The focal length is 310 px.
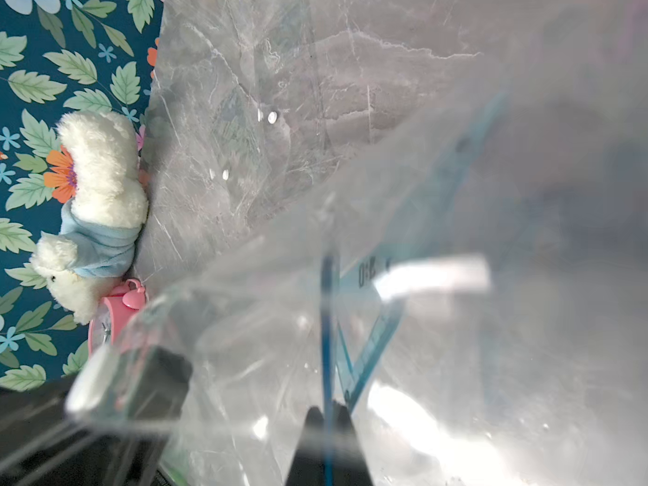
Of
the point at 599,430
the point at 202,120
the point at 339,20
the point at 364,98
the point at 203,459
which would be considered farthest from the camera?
the point at 202,120

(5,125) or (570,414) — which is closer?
(570,414)

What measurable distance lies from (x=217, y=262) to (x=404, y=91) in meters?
0.271

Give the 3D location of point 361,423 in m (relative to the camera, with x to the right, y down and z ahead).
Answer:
(0.030, 0.131, 0.243)

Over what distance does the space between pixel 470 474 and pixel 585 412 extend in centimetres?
7.4

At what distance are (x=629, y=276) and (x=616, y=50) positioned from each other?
11.8 cm

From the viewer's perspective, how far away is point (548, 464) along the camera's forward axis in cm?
17.3

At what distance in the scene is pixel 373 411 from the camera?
238 mm

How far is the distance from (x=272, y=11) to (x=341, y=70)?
5.94 inches

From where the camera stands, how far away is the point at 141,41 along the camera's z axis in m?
0.609

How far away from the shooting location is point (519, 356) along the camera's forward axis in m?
0.187

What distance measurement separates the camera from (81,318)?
0.480m

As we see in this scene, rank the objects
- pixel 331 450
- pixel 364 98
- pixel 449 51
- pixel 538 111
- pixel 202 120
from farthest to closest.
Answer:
pixel 202 120, pixel 364 98, pixel 449 51, pixel 538 111, pixel 331 450

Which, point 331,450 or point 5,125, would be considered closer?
point 331,450

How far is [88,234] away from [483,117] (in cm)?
50.6

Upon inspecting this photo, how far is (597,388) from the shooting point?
16.5 cm

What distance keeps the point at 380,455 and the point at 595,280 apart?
0.578ft

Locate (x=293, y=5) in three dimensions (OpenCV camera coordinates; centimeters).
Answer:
(-3.4, -24.8, 35.0)

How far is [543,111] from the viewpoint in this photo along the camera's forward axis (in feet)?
0.637

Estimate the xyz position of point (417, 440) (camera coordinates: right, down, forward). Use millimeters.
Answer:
(65, 128, 216)

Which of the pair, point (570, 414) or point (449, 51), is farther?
point (449, 51)

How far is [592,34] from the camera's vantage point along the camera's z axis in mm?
183

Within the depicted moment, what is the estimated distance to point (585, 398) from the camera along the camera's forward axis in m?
0.167
